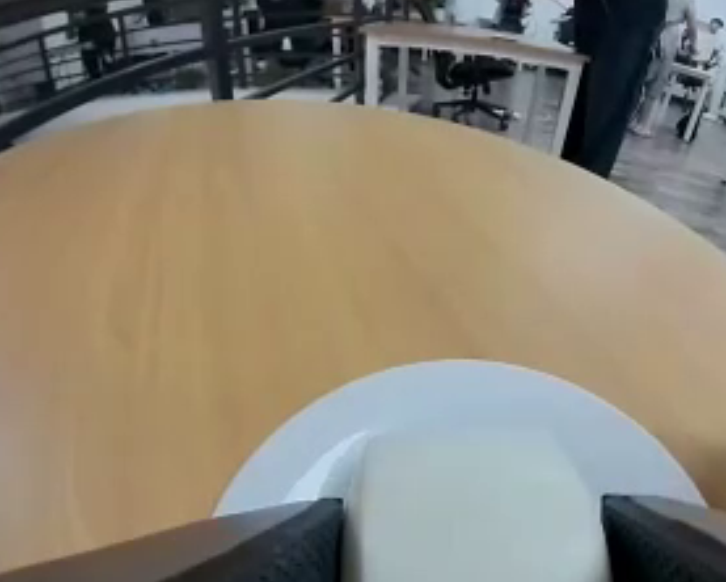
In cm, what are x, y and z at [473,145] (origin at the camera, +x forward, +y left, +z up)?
(36.2, -10.2, 14.3)

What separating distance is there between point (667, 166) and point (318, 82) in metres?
3.381

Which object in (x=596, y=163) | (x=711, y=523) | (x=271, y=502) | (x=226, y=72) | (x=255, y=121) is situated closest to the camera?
(x=711, y=523)

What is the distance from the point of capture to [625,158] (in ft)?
8.798

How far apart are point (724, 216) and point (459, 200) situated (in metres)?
2.929

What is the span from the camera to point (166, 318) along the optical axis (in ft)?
0.611

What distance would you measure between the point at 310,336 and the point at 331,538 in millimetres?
101

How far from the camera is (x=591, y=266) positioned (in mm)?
206

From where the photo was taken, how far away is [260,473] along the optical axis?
119 millimetres

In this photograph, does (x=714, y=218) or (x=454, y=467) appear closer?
(x=454, y=467)

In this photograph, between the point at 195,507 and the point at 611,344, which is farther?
the point at 611,344

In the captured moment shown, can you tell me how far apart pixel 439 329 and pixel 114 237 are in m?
0.214

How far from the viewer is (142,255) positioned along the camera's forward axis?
0.752 ft

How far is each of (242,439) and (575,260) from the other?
0.643 feet

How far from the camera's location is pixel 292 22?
3756mm

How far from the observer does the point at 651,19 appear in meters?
1.134

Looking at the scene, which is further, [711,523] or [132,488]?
[132,488]

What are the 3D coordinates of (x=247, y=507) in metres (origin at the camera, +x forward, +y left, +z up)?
(0.111, 0.037, -0.063)

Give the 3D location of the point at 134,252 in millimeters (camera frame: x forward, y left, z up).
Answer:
(232, 136, 23)

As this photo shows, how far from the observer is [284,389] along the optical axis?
151 mm

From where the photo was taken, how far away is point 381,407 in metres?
0.135

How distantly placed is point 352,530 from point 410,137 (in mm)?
363

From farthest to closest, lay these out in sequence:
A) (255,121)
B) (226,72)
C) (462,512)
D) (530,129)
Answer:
(530,129) → (226,72) → (255,121) → (462,512)
